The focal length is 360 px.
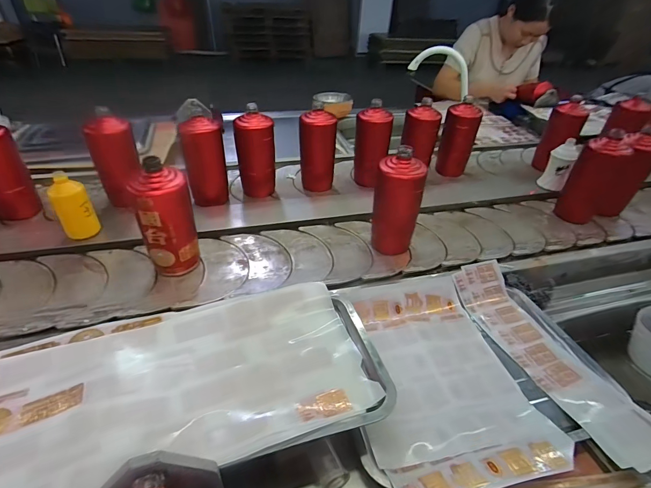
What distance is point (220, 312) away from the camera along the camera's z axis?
48.6 cm

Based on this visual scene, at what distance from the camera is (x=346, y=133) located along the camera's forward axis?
4.065ft

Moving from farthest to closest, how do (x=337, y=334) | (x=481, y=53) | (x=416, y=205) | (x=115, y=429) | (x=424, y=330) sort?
(x=481, y=53) > (x=416, y=205) > (x=424, y=330) > (x=337, y=334) > (x=115, y=429)

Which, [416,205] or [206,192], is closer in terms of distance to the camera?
[416,205]

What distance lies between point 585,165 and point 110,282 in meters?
0.938

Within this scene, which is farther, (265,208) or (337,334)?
(265,208)

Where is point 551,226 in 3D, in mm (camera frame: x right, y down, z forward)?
(490, -38, 779)

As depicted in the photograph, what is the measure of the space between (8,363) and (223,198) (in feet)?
1.516

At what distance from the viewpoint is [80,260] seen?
62.0 cm

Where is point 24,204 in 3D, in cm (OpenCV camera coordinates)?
(-60.1, -7.9, 71.7)

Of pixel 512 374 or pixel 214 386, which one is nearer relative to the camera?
pixel 214 386

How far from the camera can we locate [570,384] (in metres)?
0.478

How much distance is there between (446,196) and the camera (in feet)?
3.393

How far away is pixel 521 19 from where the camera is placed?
1.284m

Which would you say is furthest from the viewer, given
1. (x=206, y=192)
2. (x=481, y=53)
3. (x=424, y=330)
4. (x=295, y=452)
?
(x=481, y=53)

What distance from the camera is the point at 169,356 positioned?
1.448 feet

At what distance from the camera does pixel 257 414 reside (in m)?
0.383

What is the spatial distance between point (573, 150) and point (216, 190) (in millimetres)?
777

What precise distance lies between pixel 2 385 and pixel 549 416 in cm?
63.8

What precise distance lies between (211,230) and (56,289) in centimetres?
26.5

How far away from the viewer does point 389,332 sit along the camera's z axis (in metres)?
0.552

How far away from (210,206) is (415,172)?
442 millimetres

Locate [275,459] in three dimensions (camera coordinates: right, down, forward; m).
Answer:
(-0.057, 0.242, 0.403)
